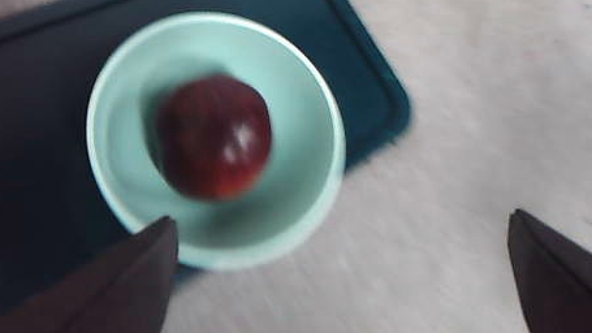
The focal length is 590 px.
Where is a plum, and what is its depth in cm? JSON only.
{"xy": [215, 137], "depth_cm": 28.4}
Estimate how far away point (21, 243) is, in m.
0.279
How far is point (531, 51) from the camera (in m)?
0.478
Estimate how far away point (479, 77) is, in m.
0.444
